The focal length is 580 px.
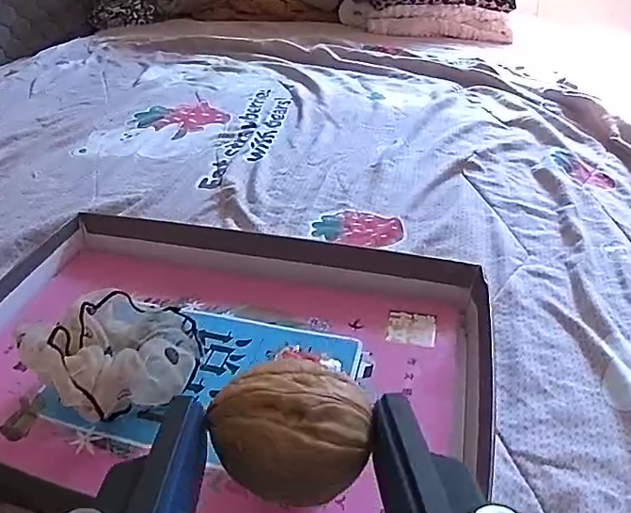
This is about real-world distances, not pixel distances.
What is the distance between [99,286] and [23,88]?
0.529 m

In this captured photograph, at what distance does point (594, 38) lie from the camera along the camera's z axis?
4.168 ft

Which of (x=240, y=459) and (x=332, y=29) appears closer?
(x=240, y=459)

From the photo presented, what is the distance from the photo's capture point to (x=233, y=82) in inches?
29.92

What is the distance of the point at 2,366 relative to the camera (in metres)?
0.311

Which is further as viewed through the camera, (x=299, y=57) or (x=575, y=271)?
(x=299, y=57)

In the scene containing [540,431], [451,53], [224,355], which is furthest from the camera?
[451,53]

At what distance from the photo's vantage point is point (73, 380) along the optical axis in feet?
0.780

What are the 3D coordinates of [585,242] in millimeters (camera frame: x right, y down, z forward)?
(226, -12, 447)

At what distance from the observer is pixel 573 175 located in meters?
0.547

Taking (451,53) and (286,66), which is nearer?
(286,66)

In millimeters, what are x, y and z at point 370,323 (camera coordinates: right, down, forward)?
(35, 42, 363)

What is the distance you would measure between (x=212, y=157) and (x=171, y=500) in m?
0.505

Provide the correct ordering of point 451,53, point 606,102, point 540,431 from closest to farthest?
point 540,431 < point 606,102 < point 451,53

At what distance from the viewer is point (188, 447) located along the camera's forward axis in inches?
3.84

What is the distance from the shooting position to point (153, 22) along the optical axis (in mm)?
1260

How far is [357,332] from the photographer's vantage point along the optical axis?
0.355 m

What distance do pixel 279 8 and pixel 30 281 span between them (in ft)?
3.346

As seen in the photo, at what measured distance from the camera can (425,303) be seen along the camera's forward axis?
379mm

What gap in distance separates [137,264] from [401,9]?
0.941m

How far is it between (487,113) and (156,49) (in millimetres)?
566

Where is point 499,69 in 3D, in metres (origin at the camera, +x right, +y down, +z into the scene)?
(0.315, -0.317, 0.911)

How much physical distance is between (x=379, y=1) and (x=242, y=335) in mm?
1000
